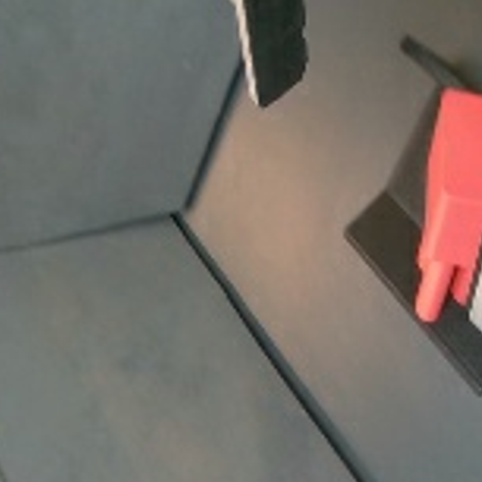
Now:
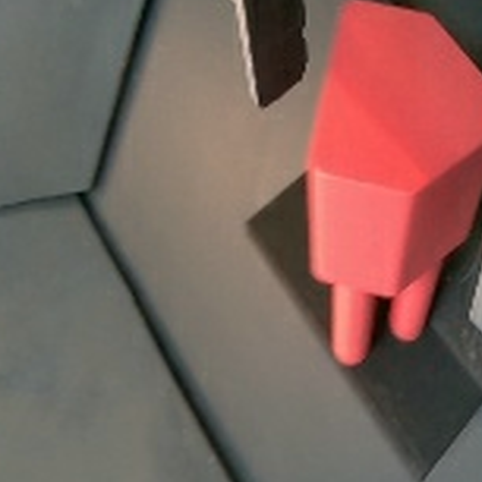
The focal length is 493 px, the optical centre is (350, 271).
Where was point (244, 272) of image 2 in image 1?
[326, 267]
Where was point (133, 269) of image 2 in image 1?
[224, 272]
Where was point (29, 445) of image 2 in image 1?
[157, 411]
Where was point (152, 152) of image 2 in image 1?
[243, 179]
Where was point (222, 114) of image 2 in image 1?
[307, 150]
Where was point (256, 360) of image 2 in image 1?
[338, 333]
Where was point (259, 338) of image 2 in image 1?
[340, 316]
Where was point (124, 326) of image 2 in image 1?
[222, 316]
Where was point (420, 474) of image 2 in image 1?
[480, 389]
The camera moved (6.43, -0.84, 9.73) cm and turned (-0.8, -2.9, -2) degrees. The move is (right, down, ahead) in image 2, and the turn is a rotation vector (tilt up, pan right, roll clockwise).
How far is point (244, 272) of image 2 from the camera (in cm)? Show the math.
In image 1: (326, 267)
Lens distortion: small
With the camera's turn undone = (326, 267) rotated by (0.8, 2.9, 2) degrees = (351, 260)
Parallax in x = 351 - 244 = 107 px
Pixels from centre = 351 - 350 = 1 px
Depth = (focal length × move right - pixels from centre × move ahead) / parallax = (493 × 6.43 - 1 × 9.73) / 107 = (3169.99 - 9.73) / 107 = 3160.26 / 107 = 29.5 cm
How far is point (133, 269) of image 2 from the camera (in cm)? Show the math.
In image 1: (224, 272)
Lens distortion: small
With the camera's turn undone = (224, 272) rotated by (0.8, 2.9, 2) degrees = (250, 261)
Parallax in x = 250 - 133 = 117 px
Pixels from centre = 250 - 350 = -100 px
Depth = (focal length × move right - pixels from centre × move ahead) / parallax = (493 × 6.43 - (-100) × 9.73) / 117 = (3169.99 - (-973)) / 117 = 4142.99 / 117 = 35.4 cm
